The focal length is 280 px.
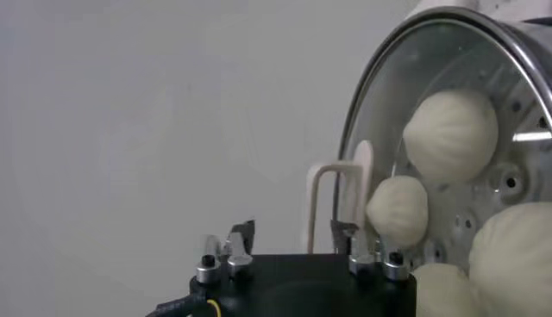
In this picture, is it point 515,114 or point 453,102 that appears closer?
point 515,114

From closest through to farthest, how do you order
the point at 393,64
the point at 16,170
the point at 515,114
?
1. the point at 515,114
2. the point at 393,64
3. the point at 16,170

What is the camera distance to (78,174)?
1.629 ft

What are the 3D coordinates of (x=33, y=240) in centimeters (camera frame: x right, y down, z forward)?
(-43.0, 13.9, 49.1)

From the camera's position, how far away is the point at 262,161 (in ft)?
1.71

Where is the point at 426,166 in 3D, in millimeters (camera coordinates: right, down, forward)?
(122, 4, 234)

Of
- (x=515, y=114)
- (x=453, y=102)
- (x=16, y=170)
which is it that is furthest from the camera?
(x=16, y=170)

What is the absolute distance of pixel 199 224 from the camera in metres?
0.51

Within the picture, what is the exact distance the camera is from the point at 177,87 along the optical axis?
50.8 cm

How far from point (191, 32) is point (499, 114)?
0.48 m

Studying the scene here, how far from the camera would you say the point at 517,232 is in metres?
0.14

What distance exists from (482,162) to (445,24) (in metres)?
0.10

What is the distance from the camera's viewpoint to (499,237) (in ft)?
0.49

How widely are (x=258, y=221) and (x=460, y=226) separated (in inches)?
13.74

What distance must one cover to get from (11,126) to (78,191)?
158 millimetres

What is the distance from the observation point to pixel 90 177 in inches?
19.61

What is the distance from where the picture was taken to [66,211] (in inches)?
19.49

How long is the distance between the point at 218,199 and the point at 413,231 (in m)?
0.34

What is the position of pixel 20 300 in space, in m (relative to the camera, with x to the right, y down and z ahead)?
(-0.449, 0.241, 0.489)

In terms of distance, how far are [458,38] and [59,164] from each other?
602 mm

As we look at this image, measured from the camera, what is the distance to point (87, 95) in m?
0.50

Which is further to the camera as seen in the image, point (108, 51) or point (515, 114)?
point (108, 51)
